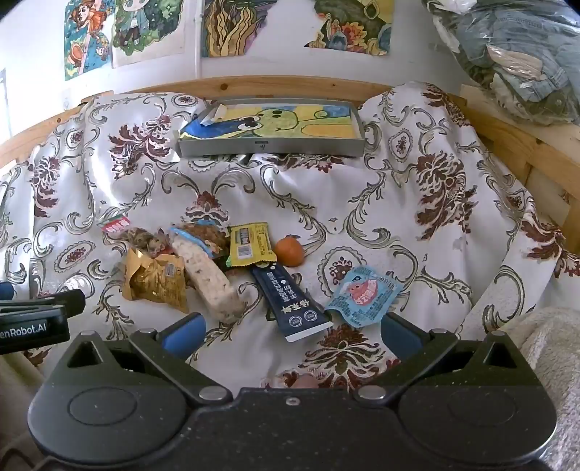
Point 499,182 and point 223,46: which one is nearer to the camera?
1: point 223,46
2: point 499,182
Answer: 2: point 499,182
How far does point 120,81 sit from point 220,263?
1: 5.65 meters
2: 1.49 meters
3: 2.90 meters
4: 0.76 meters
Answer: 4: 0.76 meters
Which is further off, point 120,81 or point 220,263?
1: point 120,81
2: point 220,263
Answer: 1: point 120,81
